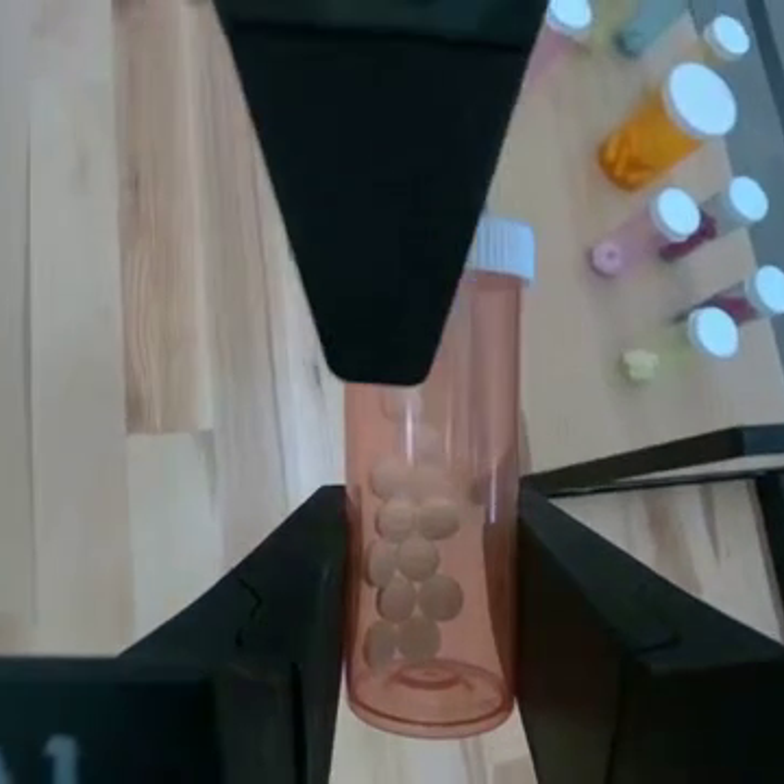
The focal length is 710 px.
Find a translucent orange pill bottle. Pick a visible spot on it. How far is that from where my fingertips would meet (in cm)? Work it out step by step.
Where the fingertips would meet: pixel (415, 513), depth ~ 10.9 cm
Translucent orange pill bottle: pixel (432, 432), depth ~ 8.8 cm
Forward = object depth - fingertip depth = 8.8 - 10.9 = -2.1 cm
Right of the fingertips ~ 0.0 cm
Down from the fingertips ~ -1.4 cm
Total distance = sqrt(forward**2 + right**2 + down**2) = sqrt((-2.1)**2 + 0.0**2 + (-1.4)**2) = 2.5 cm
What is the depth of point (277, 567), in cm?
7.6
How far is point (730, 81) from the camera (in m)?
2.015
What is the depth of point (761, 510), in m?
0.468
